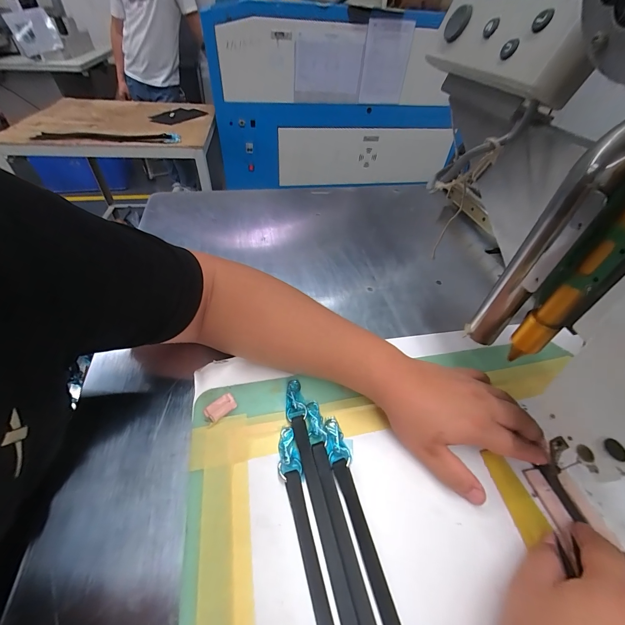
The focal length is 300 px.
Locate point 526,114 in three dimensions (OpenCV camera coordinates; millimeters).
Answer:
(184, -169, 254)

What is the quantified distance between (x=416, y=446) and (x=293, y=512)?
0.125 meters

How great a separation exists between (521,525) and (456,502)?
0.190 ft

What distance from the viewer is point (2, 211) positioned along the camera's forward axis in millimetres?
191

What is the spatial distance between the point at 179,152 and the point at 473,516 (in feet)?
4.460

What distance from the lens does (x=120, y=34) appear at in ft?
5.620

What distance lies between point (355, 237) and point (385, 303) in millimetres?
209

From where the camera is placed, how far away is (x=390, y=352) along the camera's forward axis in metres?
0.309

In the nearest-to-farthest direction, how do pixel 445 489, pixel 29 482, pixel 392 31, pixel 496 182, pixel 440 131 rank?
1. pixel 29 482
2. pixel 445 489
3. pixel 496 182
4. pixel 392 31
5. pixel 440 131

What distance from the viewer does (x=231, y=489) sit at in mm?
266

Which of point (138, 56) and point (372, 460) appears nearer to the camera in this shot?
point (372, 460)

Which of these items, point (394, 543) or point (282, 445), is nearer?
point (394, 543)

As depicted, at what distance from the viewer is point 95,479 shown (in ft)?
0.888

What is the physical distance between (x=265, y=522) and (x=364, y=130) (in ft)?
5.611

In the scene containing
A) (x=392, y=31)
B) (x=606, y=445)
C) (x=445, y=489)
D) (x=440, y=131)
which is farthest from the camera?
(x=440, y=131)

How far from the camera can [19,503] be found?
22.0cm

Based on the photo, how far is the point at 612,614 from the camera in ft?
0.566

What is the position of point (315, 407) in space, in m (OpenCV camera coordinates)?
(0.004, 0.102, 0.320)

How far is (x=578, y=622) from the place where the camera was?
17.4 cm

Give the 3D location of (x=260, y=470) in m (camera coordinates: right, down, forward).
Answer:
(-0.049, 0.149, 0.279)

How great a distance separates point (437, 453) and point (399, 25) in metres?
1.599

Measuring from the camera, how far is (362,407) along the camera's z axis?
1.073ft

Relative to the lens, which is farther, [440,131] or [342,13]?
[440,131]
